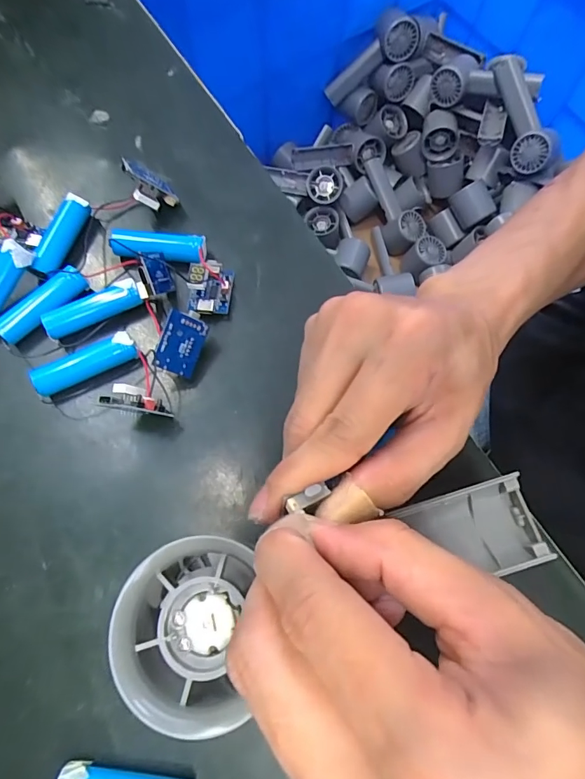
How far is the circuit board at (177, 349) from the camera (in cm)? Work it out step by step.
Edge pixels: (192, 317), (170, 373)
Physical span ≈ 3.0 cm
Span in pixels = √((192 - 170)² + (373 - 317)²) = 60 px
Focal length ≈ 440 px
Distance = focal length × physical span / span in pixels = 440 × 3.0 / 60 = 22.0 cm
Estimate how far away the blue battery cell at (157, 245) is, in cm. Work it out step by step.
Edge pixels: (108, 242), (206, 250)
Physical span ≈ 5.5 cm
Span in pixels = √((206 - 108)² + (250 - 242)²) = 98 px
Distance = focal length × physical span / span in pixels = 440 × 5.5 / 98 = 24.7 cm
